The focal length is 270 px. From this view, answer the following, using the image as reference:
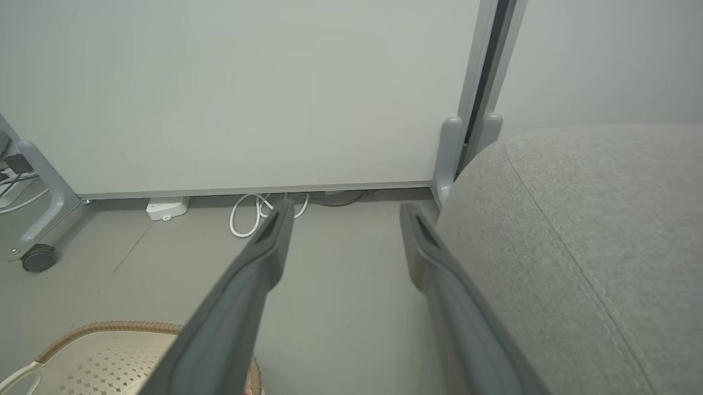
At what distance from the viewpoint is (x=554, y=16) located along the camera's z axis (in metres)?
0.42

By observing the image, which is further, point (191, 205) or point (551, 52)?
point (191, 205)

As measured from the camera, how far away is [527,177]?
0.768 ft

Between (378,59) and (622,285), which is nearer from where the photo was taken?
(622,285)

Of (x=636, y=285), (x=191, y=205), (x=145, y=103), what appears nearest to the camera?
(x=636, y=285)

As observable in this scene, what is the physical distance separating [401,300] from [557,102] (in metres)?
0.49

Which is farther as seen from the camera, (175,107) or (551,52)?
(175,107)

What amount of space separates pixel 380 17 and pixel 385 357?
21.44 inches

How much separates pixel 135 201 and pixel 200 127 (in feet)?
1.35

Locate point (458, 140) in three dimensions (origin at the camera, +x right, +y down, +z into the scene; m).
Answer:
(0.228, -0.115, 0.561)

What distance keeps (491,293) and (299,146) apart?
46.3 cm

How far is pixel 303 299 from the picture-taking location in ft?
1.68

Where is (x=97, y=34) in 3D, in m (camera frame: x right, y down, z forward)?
(-0.427, -0.273, 0.430)

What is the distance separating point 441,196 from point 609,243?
45.0cm

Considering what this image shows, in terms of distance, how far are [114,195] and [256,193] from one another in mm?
355

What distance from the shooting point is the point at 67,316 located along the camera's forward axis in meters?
0.50

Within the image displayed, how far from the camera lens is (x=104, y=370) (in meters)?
0.36

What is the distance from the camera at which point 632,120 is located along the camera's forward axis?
0.53m

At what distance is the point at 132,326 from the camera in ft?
1.06

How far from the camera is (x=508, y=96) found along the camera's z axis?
0.51m

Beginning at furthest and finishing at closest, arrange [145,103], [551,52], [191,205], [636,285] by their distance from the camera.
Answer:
[191,205], [145,103], [551,52], [636,285]

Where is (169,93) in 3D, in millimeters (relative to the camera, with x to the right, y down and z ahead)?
(-341, -193, 500)

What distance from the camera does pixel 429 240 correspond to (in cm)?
8.5
